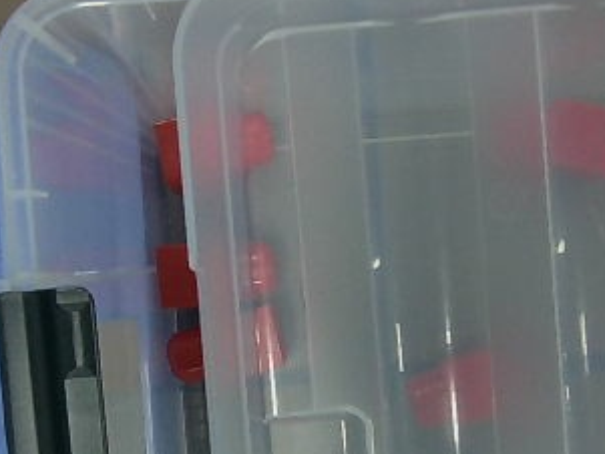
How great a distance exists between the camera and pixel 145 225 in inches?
17.70

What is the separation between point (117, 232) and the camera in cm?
40.7

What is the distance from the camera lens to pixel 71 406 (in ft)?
1.019

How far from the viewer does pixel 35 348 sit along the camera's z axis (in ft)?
1.012

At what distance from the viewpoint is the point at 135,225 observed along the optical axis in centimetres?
43.6

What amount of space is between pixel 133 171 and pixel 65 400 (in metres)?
0.155

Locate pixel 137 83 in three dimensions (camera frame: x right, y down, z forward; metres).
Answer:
(-0.070, -0.061, 0.402)

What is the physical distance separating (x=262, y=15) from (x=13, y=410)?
159 millimetres

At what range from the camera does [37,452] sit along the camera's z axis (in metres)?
0.306

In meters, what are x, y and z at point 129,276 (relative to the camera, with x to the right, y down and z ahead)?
(-0.077, 0.022, 0.414)

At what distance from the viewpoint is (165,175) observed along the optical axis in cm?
45.7

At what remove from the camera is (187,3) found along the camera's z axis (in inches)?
12.54

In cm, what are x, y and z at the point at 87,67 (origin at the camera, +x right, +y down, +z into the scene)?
(-8.1, -6.0, 35.8)

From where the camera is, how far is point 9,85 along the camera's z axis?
320mm
